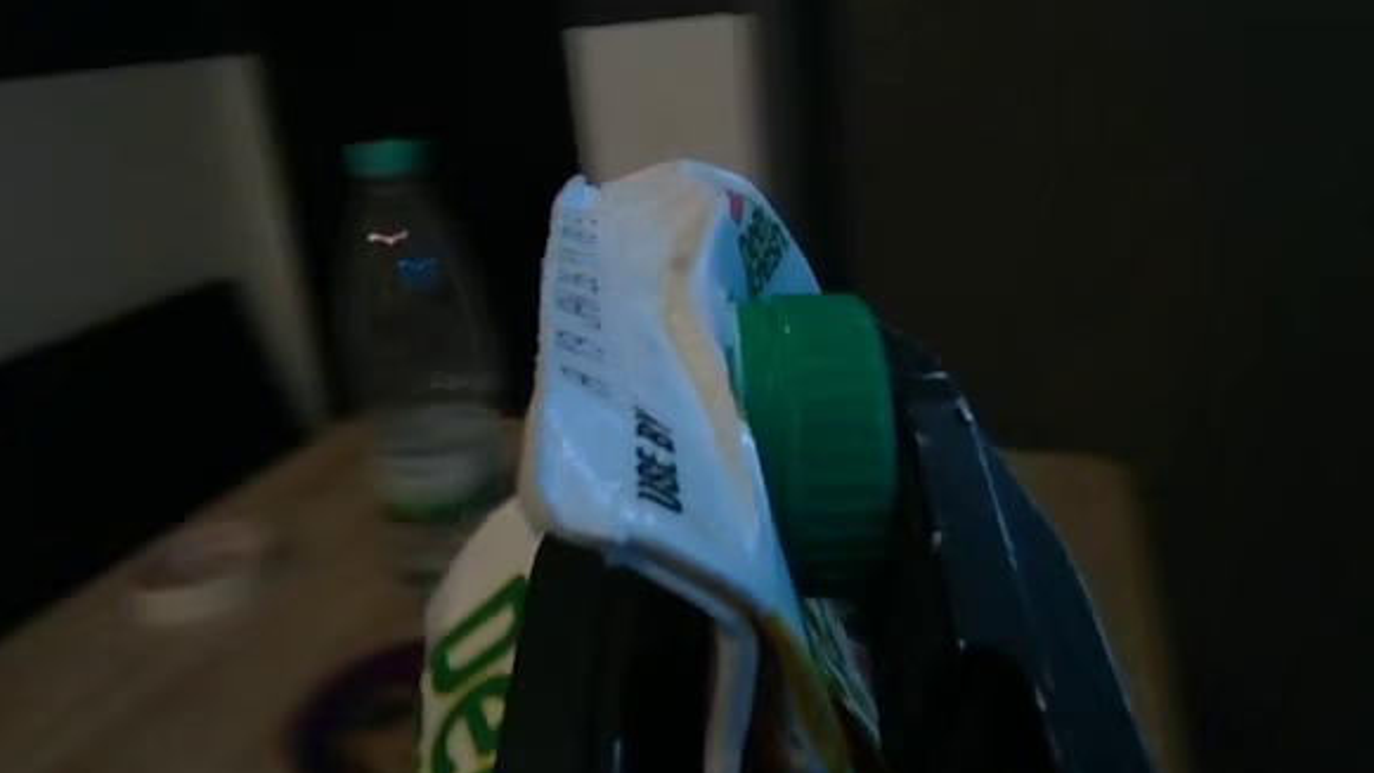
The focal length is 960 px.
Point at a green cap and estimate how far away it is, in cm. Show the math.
Pixel: (812, 431)
Edge pixels: (808, 297), (836, 594)
Span in the image = sqrt((836 - 808)^2 + (594 - 297)^2) = 298 px
Real span: about 2.4 cm
Depth = focal length * real span / span in the image = 960 * 2.4 / 298 = 7.7 cm
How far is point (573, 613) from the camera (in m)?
0.064
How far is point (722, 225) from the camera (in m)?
0.093
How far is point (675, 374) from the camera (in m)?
0.072
